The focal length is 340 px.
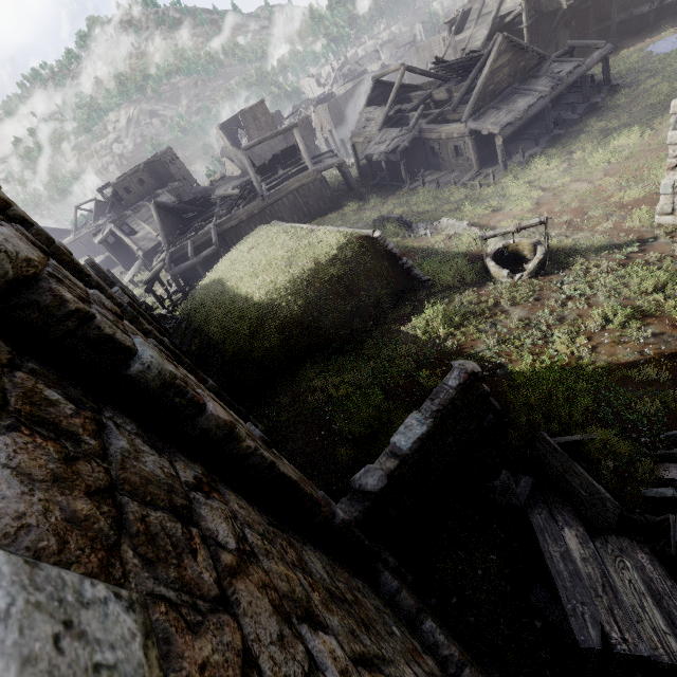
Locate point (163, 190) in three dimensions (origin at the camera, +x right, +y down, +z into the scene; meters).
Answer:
(-20.88, -17.60, 40.38)

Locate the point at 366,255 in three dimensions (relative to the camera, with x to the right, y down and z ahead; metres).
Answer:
(1.04, -3.08, 12.56)

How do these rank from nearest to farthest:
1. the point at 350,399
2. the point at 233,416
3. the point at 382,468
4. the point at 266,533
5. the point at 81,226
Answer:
the point at 266,533 → the point at 233,416 → the point at 382,468 → the point at 350,399 → the point at 81,226

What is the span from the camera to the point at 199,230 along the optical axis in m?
29.0

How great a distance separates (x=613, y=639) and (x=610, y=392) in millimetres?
5034

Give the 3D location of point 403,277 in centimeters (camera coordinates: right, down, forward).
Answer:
(256, -239, 1333)

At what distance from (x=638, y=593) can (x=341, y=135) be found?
68464 mm

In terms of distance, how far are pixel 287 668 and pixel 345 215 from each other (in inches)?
1085

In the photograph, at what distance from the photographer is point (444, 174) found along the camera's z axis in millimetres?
25219

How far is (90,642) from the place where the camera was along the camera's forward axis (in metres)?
0.68

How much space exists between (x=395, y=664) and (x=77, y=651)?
8.70 feet

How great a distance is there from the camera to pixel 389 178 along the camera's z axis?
2848cm

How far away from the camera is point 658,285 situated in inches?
380

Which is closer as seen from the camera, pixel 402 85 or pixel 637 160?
pixel 637 160

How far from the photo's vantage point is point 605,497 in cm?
545

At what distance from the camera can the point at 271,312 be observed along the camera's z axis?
11.8 meters

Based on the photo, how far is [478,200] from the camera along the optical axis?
20.2 metres

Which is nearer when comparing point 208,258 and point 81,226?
point 208,258

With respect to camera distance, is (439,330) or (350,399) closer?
(350,399)

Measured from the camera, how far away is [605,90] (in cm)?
2373

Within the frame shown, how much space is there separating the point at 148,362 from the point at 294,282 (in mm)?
10106

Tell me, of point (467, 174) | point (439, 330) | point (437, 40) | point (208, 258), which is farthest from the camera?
point (437, 40)

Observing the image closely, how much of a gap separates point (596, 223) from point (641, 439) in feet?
36.0
